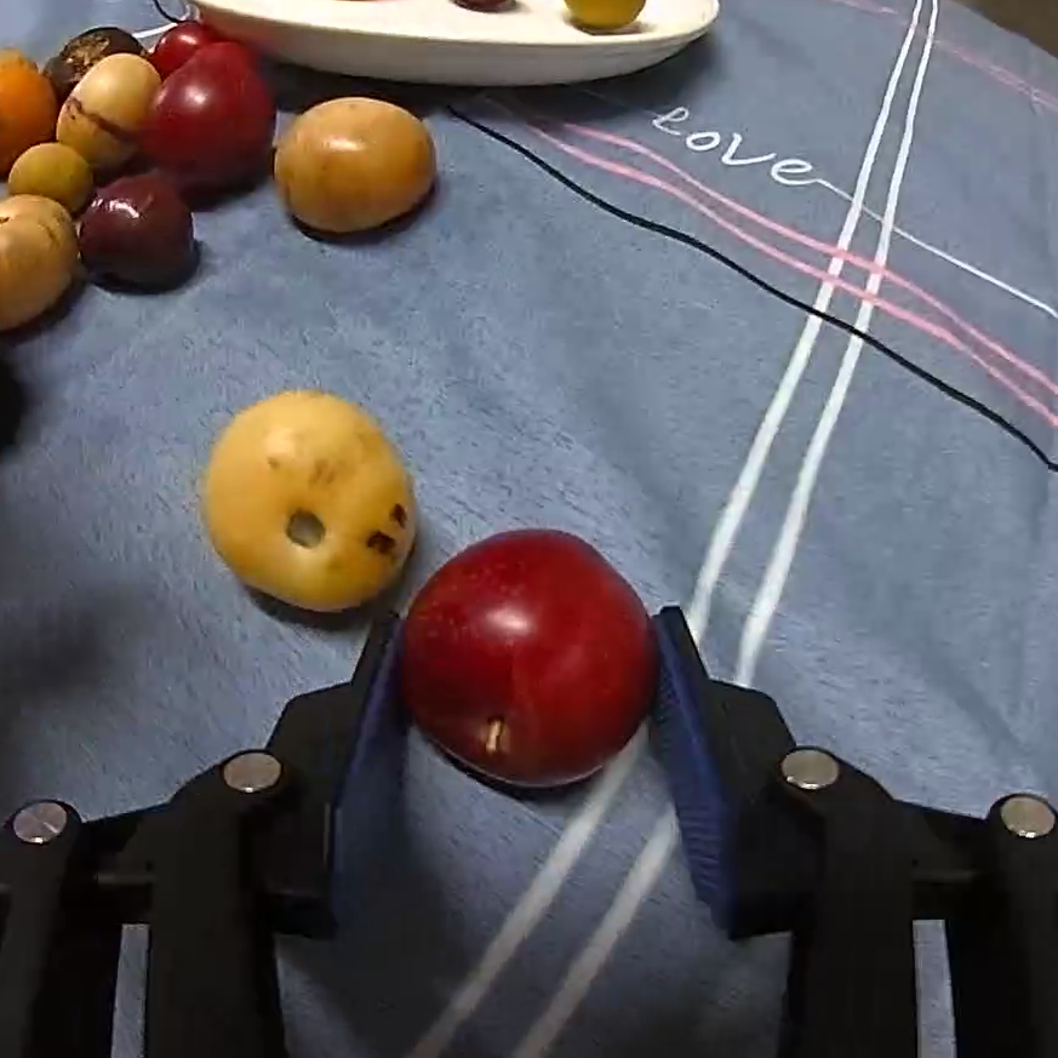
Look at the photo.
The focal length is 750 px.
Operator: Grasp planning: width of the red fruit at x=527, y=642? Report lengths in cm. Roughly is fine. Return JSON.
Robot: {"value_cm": 4}
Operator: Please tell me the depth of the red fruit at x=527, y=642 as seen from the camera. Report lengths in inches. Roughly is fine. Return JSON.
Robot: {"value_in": 4}
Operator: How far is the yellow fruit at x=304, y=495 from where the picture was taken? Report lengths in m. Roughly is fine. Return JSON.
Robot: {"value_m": 0.11}
